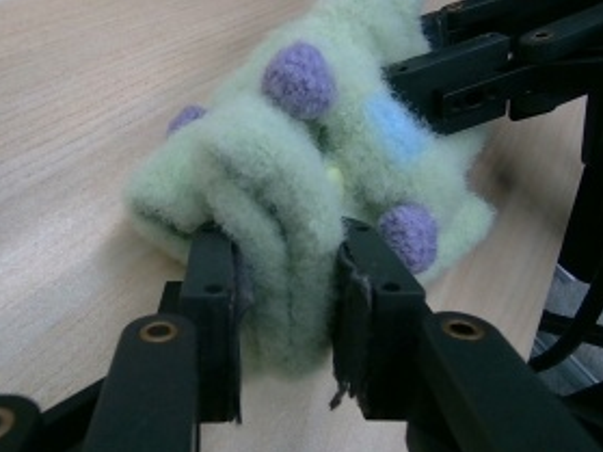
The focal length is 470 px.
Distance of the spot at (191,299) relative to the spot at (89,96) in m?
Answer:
They're about 0.082 metres apart.
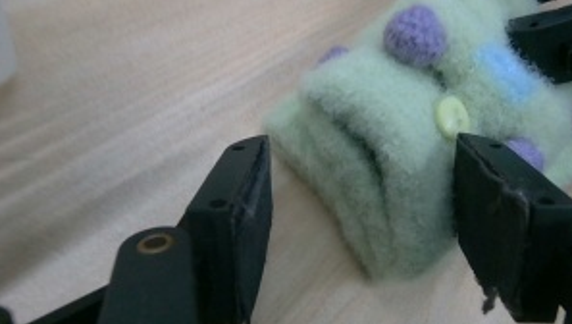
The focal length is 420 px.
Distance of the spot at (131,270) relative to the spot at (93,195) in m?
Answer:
They're about 0.048 metres apart.
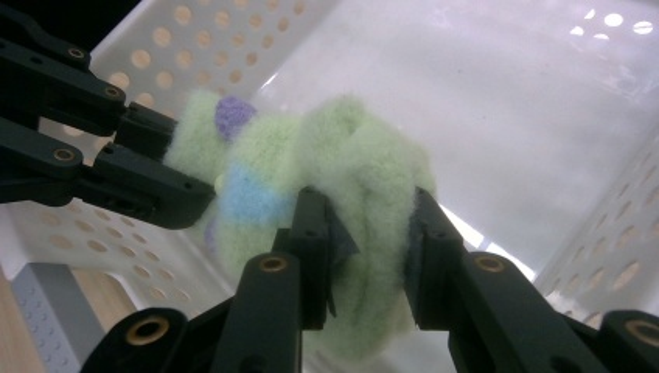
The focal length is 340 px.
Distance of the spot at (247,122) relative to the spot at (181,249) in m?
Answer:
They're about 0.129 metres apart.
